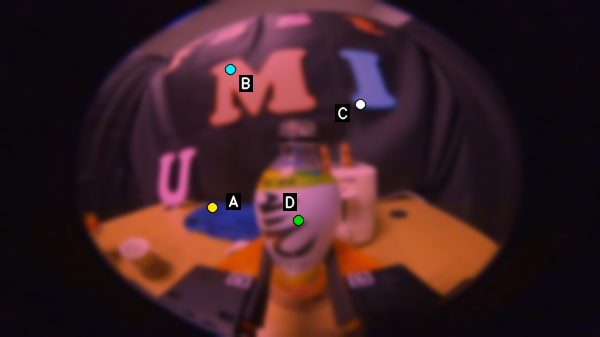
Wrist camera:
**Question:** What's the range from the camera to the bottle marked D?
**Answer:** About 81 millimetres

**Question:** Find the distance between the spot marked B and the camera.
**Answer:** About 433 millimetres

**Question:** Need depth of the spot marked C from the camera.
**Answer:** About 428 millimetres

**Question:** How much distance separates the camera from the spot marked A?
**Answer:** About 403 millimetres

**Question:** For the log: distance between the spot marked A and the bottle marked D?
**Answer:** About 434 millimetres

